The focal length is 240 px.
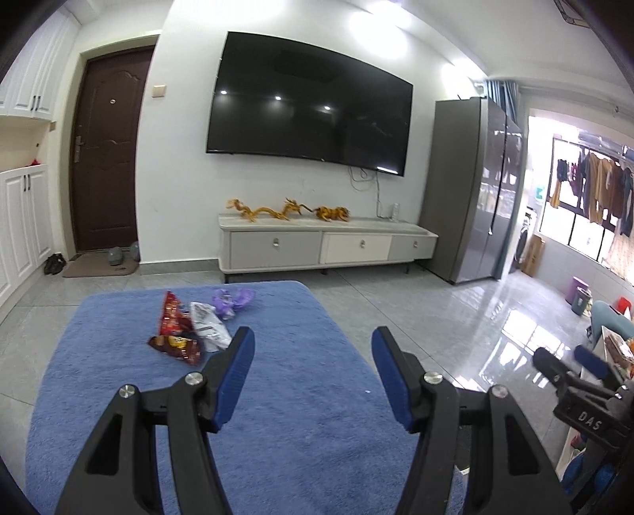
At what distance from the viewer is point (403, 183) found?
2.034 metres

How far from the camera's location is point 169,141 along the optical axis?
3.881 feet

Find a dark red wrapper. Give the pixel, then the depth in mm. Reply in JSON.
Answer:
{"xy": [176, 348], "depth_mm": 321}

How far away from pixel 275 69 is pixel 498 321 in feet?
7.900

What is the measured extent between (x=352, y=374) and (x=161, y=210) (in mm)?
1548

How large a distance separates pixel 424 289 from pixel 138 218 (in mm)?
2206

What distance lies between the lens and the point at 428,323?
1.379 m

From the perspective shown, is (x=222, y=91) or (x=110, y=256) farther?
(x=110, y=256)

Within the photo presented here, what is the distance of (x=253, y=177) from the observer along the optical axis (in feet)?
4.951

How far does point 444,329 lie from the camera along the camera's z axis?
133.4 cm

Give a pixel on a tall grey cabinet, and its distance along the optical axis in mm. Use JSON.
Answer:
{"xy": [471, 190], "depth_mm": 1675}

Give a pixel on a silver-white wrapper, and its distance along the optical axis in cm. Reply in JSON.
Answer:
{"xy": [208, 326], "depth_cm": 36.2}

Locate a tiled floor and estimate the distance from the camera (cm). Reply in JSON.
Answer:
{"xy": [456, 317], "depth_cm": 147.5}

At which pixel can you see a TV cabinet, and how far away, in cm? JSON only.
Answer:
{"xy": [324, 245], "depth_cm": 162.1}

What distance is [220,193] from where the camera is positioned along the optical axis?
4.808ft

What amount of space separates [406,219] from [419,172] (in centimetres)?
48.4

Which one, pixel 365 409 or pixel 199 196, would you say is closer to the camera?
pixel 365 409

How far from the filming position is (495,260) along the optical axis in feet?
7.136

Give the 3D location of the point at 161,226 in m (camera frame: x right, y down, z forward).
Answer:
(-1.019, -0.275, 1.388)

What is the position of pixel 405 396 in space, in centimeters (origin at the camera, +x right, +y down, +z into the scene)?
(3.2, 4.5, 7.1)

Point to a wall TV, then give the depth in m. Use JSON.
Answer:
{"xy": [309, 119], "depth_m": 1.420}

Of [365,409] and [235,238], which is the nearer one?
[365,409]

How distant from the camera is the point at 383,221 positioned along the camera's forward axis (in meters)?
2.017
